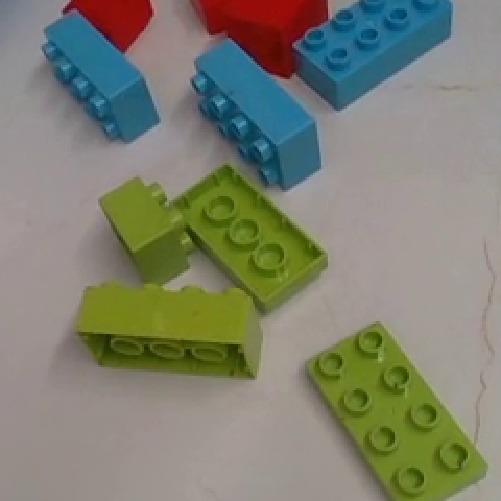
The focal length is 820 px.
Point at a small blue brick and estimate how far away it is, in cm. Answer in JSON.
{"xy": [397, 21], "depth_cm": 34.7}
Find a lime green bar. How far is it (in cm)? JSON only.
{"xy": [387, 408], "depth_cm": 28.1}
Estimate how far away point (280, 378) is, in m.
0.306
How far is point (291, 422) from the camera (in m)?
0.297
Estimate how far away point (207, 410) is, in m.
0.307
